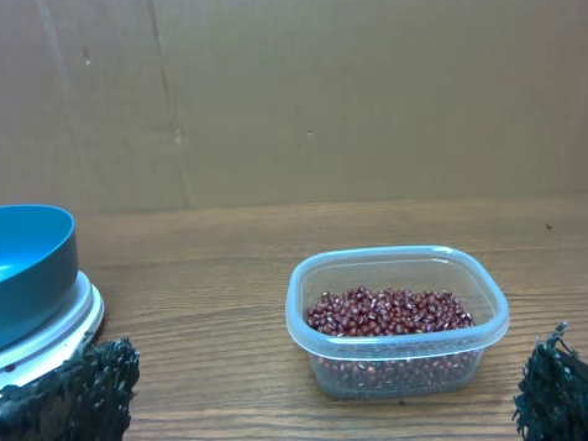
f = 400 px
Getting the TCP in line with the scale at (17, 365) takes 24.4cm to the left and 15.9cm down.
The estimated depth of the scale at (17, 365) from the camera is 30.5cm.
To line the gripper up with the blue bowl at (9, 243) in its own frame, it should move 31.6cm to the left and 11.2cm down.
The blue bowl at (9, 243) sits 42.7cm from the gripper's fingertips.
